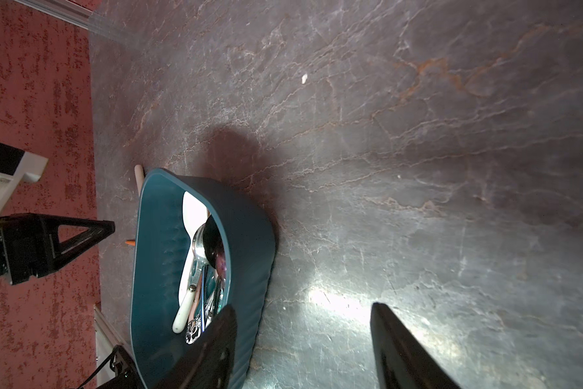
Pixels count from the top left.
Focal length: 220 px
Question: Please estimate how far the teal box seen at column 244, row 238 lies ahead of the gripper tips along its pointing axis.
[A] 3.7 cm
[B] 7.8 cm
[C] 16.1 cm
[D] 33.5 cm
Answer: B

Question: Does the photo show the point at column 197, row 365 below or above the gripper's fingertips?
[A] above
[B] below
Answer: B

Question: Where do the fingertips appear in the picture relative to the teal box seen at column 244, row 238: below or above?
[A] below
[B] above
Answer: A

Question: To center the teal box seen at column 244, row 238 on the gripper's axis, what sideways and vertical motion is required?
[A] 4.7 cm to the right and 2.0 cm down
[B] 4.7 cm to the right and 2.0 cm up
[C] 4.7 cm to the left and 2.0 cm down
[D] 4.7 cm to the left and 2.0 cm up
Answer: C

